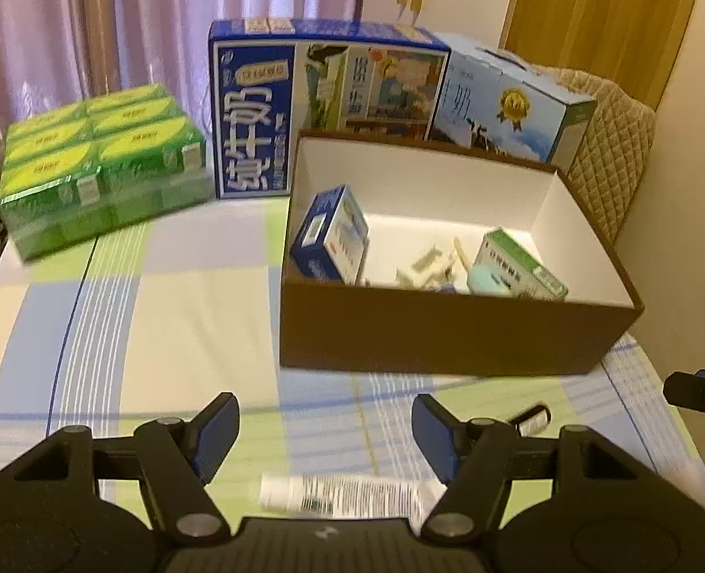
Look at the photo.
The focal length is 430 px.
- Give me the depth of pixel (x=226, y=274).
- 18.3 inches
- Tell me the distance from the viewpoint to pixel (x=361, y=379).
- 15.8 inches
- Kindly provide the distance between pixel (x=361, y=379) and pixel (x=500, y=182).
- 12.6 inches
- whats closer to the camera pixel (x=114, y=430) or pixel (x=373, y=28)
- pixel (x=114, y=430)
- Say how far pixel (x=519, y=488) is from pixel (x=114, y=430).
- 14.4 inches
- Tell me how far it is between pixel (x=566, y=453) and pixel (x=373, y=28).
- 20.6 inches
